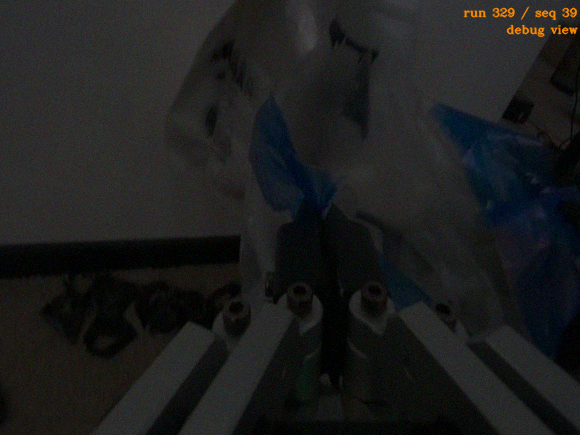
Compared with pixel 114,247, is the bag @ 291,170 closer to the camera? Yep.
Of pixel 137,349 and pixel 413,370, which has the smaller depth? pixel 413,370
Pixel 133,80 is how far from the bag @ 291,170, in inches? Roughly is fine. 13
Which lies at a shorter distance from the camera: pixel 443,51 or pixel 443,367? pixel 443,367
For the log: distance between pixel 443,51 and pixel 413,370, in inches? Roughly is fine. 21
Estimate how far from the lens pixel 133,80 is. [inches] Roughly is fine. 15
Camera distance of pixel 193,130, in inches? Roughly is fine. 15
